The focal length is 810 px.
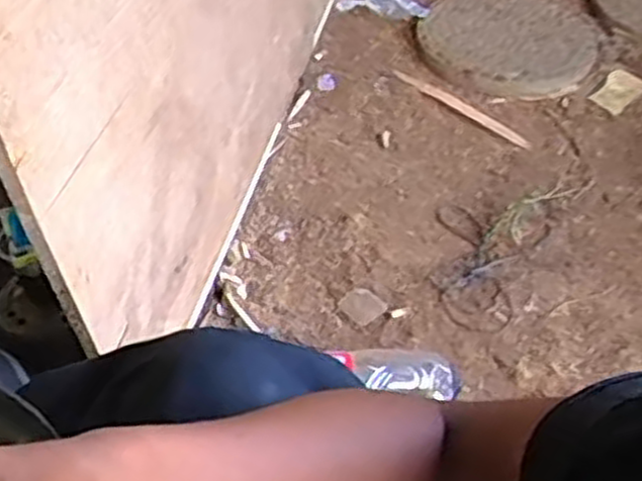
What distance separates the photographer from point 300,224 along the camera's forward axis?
120.1cm

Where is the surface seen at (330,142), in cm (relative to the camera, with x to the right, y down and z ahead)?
(1.2, -15.5, 130.8)

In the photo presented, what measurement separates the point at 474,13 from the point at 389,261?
1.737ft

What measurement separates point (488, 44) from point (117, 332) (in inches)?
33.62

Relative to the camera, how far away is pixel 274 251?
3.857ft

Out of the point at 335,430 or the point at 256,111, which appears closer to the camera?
the point at 335,430

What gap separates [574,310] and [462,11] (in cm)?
60.0

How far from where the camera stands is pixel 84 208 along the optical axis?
73.3 cm

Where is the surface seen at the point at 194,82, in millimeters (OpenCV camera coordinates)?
(-151, -189, 957)

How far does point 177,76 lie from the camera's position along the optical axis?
35.66 inches

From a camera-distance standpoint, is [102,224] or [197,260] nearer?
[102,224]

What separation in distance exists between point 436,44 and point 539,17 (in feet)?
0.621

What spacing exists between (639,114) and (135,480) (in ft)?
3.944

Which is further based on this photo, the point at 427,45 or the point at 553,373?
the point at 427,45

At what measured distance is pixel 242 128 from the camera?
44.90 inches

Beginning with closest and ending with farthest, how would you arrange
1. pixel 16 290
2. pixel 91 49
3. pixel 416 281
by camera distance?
pixel 91 49
pixel 16 290
pixel 416 281

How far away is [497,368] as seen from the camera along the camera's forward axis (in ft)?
3.469

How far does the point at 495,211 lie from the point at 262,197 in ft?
1.100

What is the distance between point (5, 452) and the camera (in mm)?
233

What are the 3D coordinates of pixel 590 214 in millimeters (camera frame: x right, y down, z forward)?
(369, -35, 1197)

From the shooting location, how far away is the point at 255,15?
1128 millimetres

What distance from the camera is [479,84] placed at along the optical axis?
134.5 centimetres

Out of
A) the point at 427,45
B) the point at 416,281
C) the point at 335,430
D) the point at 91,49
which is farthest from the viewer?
the point at 427,45
